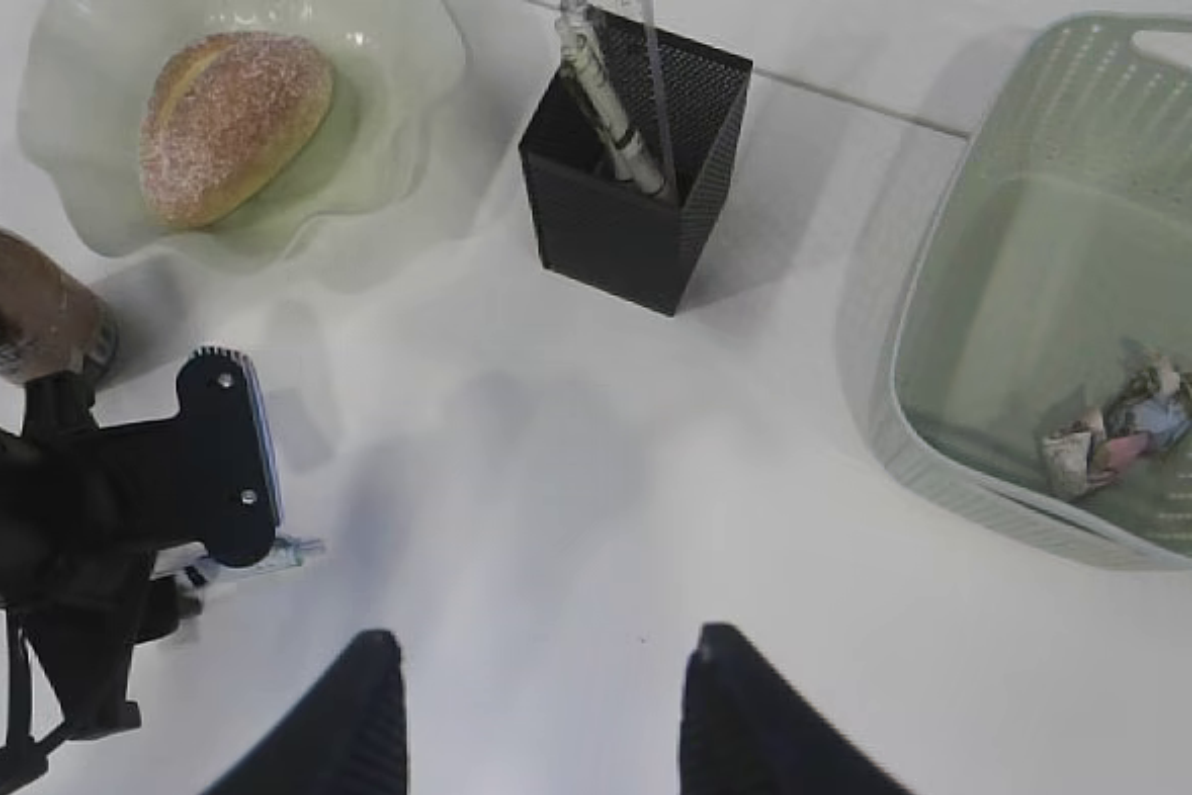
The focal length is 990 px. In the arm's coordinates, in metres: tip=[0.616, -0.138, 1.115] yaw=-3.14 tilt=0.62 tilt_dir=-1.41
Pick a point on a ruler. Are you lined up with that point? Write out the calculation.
Ruler: pixel (660, 102)
Spot straight below the gripper: (608, 633)
Gap right in the picture ≈ 0.028 m
Gap up in the picture ≈ 0.226 m
Picture right, in the arm's axes = (cos(yaw), sin(yaw)) = (cos(-3.14), sin(-3.14)) = (-1.000, -0.002)
Picture up, in the arm's axes = (-sin(yaw), cos(yaw)) = (0.002, -1.000)
Move = gap right × picture right + gap up × picture up = 0.028 × (-1.000, -0.002) + 0.226 × (0.002, -1.000) = (-0.028, -0.226) m
Goal = tip + move = (0.616, -0.138) + (-0.028, -0.226) = (0.588, -0.364) m
Distance to move = √((-0.028)² + (-0.226)²) = 0.228 m
Lined up (within 0.02 m)? 0.228 ≥ 0.02, so no
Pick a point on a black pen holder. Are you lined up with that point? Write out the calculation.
Black pen holder: pixel (602, 235)
Spot straight below the gripper: (608, 633)
Gap right in the picture ≈ 0.001 m
Gap up in the picture ≈ 0.171 m
Picture right, in the arm's axes = (cos(yaw), sin(yaw)) = (cos(-3.14), sin(-3.14)) = (-1.000, -0.002)
Picture up, in the arm's axes = (-sin(yaw), cos(yaw)) = (0.002, -1.000)
Move = gap right × picture right + gap up × picture up = 0.001 × (-1.000, -0.002) + 0.171 × (0.002, -1.000) = (-0.001, -0.171) m
Goal = tip + move = (0.616, -0.138) + (-0.001, -0.171) = (0.615, -0.309) m
Distance to move = √((-0.001)² + (-0.171)²) = 0.171 m
Lined up (within 0.02 m)? 0.171 ≥ 0.02, so no
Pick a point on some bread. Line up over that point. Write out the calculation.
Bread: pixel (235, 124)
Spot straight below the gripper: (608, 633)
Gap right in the picture ≈ -0.170 m
Gap up in the picture ≈ 0.237 m
Picture right, in the arm's axes = (cos(yaw), sin(yaw)) = (cos(-3.14), sin(-3.14)) = (-1.000, -0.002)
Picture up, in the arm's axes = (-sin(yaw), cos(yaw)) = (0.002, -1.000)
Move = gap right × picture right + gap up × picture up = -0.170 × (-1.000, -0.002) + 0.237 × (0.002, -1.000) = (0.170, -0.237) m
Goal = tip + move = (0.616, -0.138) + (0.170, -0.237) = (0.786, -0.375) m
Distance to move = √(0.170² + (-0.237)²) = 0.292 m
Lined up to begin with (within 0.02 m)? 0.292 ≥ 0.02, so no
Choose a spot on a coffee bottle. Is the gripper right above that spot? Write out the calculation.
Coffee bottle: pixel (1, 302)
Spot straight below the gripper: (608, 633)
Gap right in the picture ≈ -0.252 m
Gap up in the picture ≈ 0.140 m
Picture right, in the arm's axes = (cos(yaw), sin(yaw)) = (cos(-3.14), sin(-3.14)) = (-1.000, -0.002)
Picture up, in the arm's axes = (-sin(yaw), cos(yaw)) = (0.002, -1.000)
Move = gap right × picture right + gap up × picture up = -0.252 × (-1.000, -0.002) + 0.140 × (0.002, -1.000) = (0.252, -0.139) m
Goal = tip + move = (0.616, -0.138) + (0.252, -0.139) = (0.868, -0.277) m
Distance to move = √(0.252² + (-0.139)²) = 0.288 m
Lined up (within 0.02 m)? 0.288 ≥ 0.02, so no
